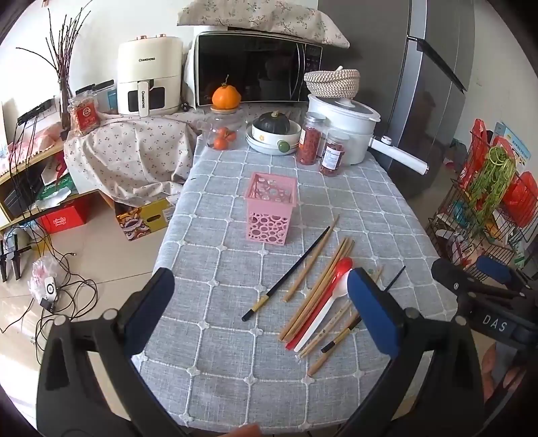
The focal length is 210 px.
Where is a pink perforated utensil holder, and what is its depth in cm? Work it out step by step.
Location: (264, 222)
Edge pixels: (264, 242), (274, 175)
Size in the image = √((274 - 264)² + (242 - 175)²) = 68 px
Actual size ≈ 11.7 cm
Depth = focal length × actual size / size in the image = 210 × 11.7 / 68 = 36.1 cm
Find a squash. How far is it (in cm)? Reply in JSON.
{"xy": [273, 122], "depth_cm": 55.5}
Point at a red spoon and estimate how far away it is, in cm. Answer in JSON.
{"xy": [344, 264], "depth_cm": 31.4}
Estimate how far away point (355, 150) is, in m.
0.544
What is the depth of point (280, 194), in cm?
34.8
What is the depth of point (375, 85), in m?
0.588
